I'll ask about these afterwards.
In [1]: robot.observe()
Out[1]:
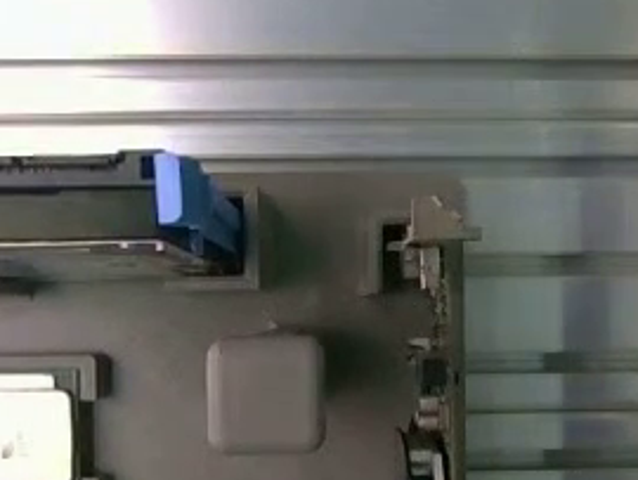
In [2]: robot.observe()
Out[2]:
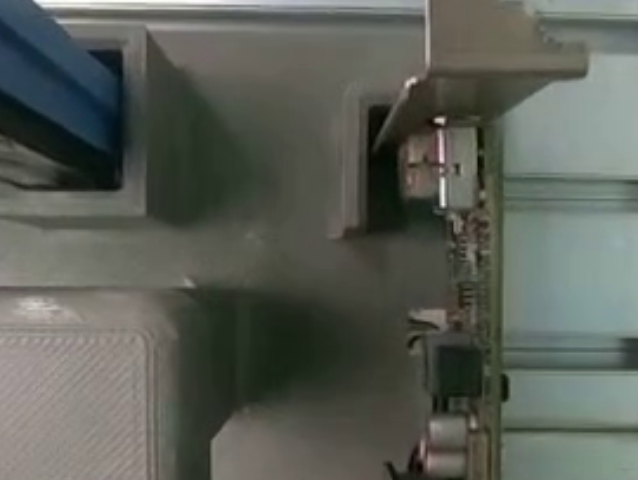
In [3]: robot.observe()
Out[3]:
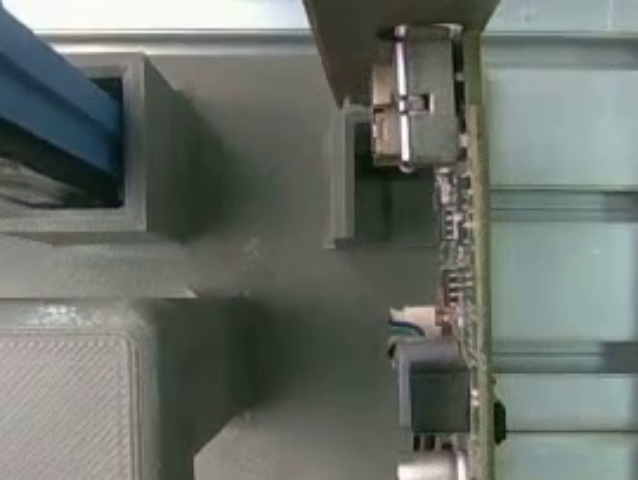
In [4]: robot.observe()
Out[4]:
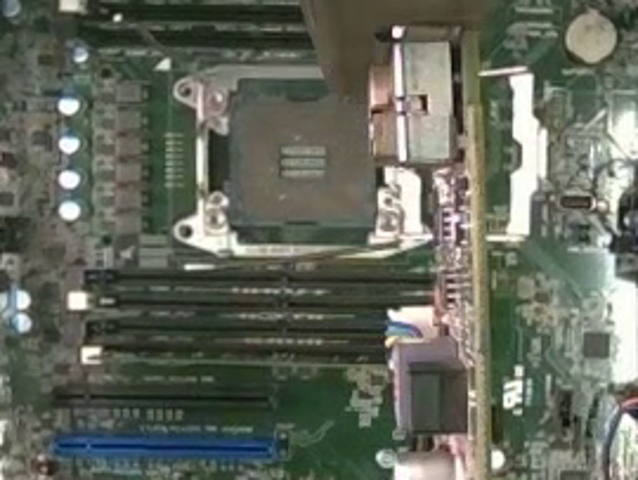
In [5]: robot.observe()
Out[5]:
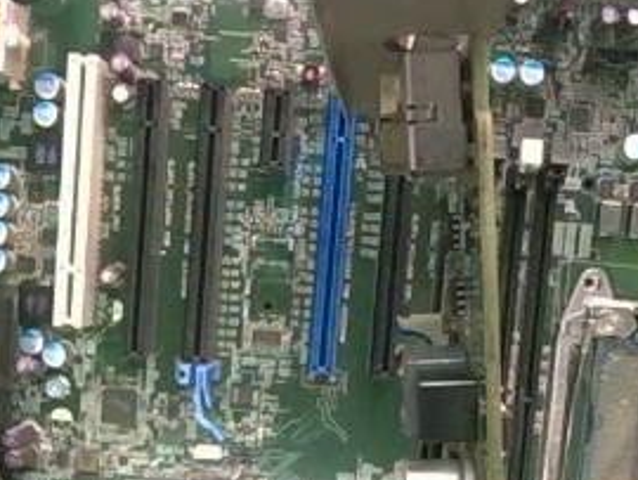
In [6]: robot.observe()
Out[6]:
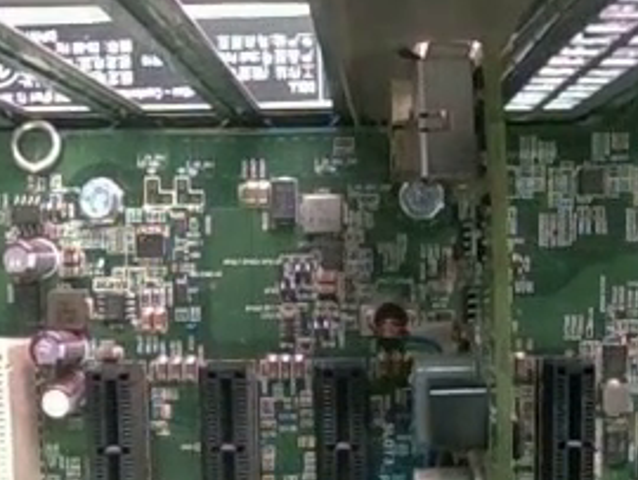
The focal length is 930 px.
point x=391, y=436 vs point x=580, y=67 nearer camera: point x=580, y=67
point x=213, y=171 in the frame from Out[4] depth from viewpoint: 38.0 cm
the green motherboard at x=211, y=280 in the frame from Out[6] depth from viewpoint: 17.3 cm
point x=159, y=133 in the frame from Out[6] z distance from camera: 17.3 cm
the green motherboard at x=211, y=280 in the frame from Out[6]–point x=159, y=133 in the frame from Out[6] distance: 2.8 cm
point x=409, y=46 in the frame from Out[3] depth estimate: 11.5 cm
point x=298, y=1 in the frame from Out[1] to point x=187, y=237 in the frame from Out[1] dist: 17.2 cm
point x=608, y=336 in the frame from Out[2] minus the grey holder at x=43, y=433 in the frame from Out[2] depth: 14.4 cm
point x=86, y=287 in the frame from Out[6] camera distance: 17.4 cm
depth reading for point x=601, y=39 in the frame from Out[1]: 37.9 cm
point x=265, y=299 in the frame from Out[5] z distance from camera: 31.1 cm
